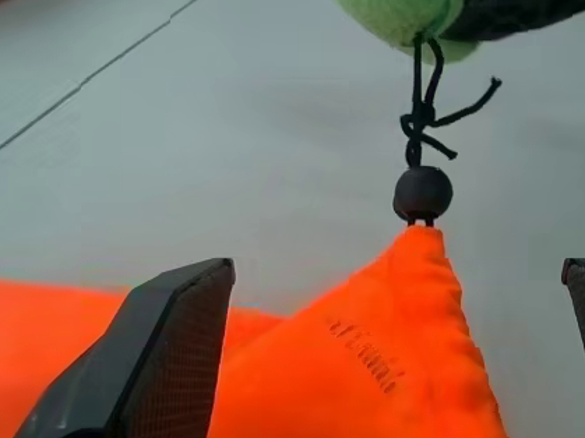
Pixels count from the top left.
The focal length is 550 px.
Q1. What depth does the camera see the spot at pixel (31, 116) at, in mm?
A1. 282 mm

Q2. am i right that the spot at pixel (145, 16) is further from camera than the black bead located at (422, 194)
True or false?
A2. true

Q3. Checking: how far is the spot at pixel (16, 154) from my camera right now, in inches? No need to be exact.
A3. 10 in

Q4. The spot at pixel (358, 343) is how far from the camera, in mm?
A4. 135 mm

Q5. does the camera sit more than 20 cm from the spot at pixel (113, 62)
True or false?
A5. true

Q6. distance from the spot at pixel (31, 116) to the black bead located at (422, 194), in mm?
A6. 212 mm

